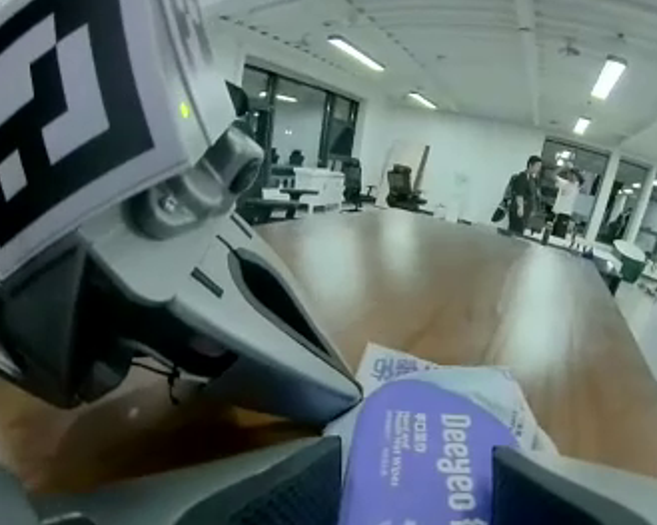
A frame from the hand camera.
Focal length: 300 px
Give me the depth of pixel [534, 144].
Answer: 4.66 meters
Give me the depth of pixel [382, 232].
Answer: 0.62 meters
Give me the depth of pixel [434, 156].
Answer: 5.75 meters
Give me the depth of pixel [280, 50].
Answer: 4.79 meters
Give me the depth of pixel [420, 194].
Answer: 6.06 meters
